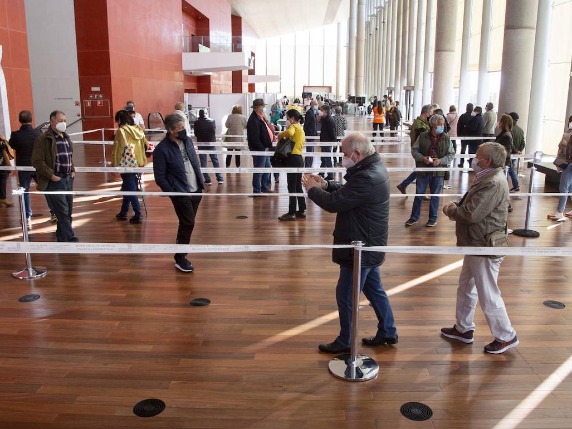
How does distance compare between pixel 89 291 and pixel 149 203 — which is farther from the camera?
pixel 149 203

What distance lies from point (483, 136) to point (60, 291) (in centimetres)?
1037

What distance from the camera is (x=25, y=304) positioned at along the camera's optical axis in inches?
189

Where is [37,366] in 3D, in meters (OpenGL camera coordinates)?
(-1.77, -1.08, -3.69)

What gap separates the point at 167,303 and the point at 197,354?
3.47 feet

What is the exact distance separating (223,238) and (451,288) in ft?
10.2

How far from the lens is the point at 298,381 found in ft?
11.5

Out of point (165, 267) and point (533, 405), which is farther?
point (165, 267)

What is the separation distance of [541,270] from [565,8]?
11.1 metres

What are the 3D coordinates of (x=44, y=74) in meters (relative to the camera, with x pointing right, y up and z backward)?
(-8.62, 5.01, -18.55)

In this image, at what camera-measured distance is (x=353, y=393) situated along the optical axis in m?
3.37

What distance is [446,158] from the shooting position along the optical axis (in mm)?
7394

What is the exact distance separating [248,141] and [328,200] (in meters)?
6.38

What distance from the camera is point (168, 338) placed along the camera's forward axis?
4.12 metres

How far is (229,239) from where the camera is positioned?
688 centimetres

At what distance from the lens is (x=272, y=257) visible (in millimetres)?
6165

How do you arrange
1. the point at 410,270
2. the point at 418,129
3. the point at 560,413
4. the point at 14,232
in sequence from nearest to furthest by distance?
the point at 560,413 < the point at 410,270 < the point at 14,232 < the point at 418,129

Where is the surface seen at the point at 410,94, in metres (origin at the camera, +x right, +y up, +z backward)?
(7.26, 7.02, -30.24)

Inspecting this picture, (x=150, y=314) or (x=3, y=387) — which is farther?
(x=150, y=314)

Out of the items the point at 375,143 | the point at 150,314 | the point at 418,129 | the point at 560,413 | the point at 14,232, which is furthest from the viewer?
the point at 375,143

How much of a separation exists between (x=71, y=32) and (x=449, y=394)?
1879cm

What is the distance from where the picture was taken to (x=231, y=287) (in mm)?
5201

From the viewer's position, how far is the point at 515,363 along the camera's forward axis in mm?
3755
